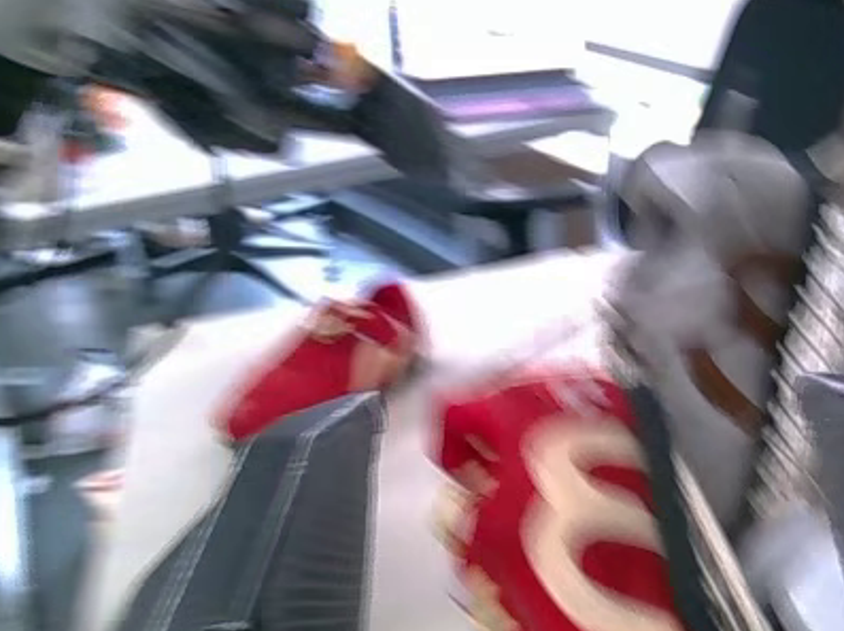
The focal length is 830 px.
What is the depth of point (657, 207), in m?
0.290
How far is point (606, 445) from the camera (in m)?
0.236
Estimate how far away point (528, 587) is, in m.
0.219
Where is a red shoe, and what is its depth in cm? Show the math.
Pixel: (549, 530)
Edges: (473, 616), (663, 561)
Apparent size = √((663 − 473)² + (616 − 561)²) = 198 px
Actual size ≈ 5.5 cm
Distance = focal length × actual size ÷ apparent size = 830 × 5.5 ÷ 198 = 23.1 cm
